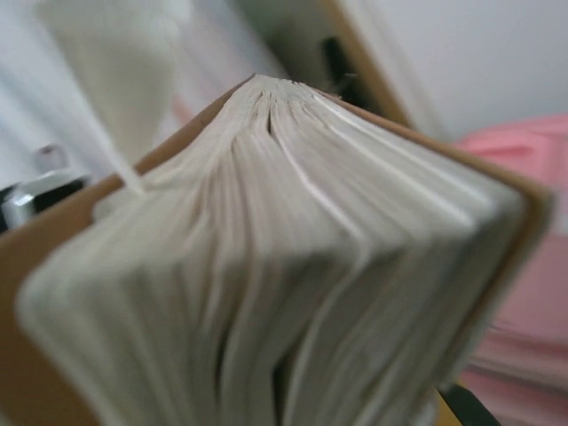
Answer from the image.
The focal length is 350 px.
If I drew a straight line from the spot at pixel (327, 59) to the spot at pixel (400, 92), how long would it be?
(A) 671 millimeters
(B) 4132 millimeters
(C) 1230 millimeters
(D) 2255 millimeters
D

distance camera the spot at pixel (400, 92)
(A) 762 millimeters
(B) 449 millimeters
A

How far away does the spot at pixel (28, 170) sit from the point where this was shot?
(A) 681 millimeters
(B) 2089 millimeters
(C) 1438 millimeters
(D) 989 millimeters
A

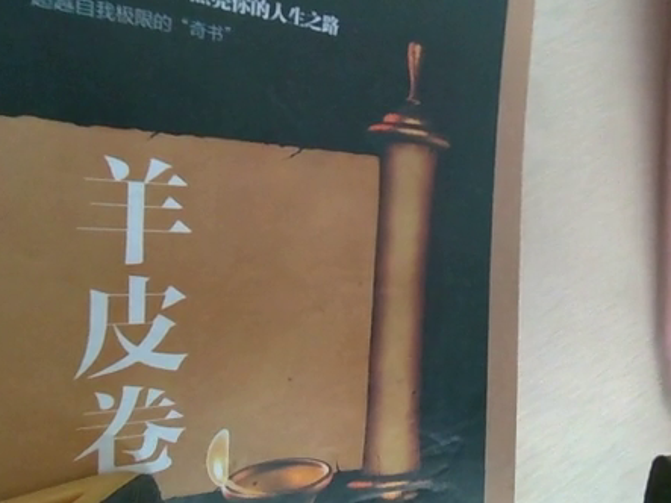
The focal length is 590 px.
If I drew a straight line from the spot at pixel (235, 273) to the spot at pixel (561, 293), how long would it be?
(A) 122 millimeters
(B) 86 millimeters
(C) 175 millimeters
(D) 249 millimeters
B

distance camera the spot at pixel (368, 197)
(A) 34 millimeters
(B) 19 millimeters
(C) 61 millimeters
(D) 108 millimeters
D

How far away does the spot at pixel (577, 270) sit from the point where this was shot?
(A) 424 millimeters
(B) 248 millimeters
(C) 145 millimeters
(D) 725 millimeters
C

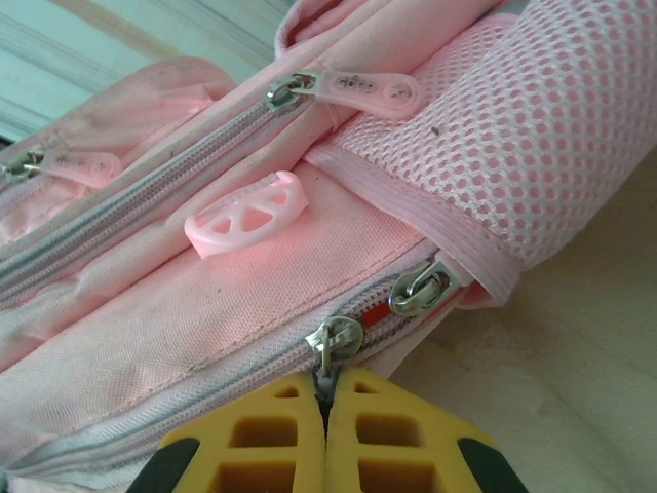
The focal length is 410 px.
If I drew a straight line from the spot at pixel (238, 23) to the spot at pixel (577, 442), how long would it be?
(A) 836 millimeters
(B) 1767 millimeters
A

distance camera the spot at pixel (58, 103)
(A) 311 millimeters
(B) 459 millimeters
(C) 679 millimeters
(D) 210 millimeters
C

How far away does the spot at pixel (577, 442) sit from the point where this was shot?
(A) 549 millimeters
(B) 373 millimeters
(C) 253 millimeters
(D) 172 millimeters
D

